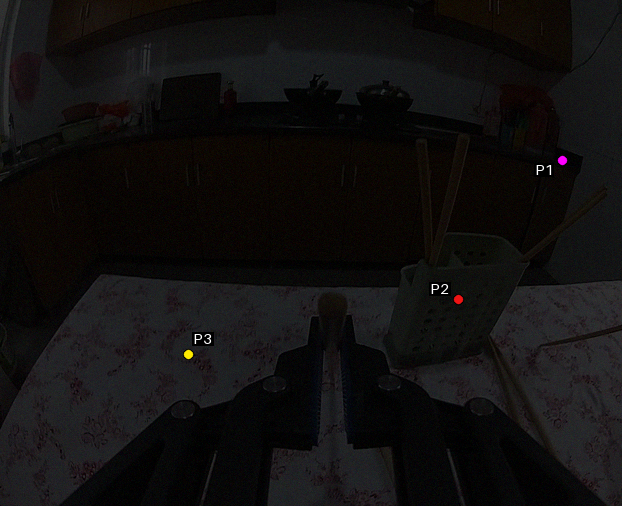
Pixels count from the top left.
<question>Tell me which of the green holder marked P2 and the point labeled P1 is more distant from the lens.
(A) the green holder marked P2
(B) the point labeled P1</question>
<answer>B</answer>
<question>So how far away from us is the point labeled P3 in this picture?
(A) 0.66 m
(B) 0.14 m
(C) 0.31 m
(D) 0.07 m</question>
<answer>C</answer>
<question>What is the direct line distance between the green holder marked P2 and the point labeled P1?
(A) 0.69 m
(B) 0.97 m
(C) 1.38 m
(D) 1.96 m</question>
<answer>D</answer>
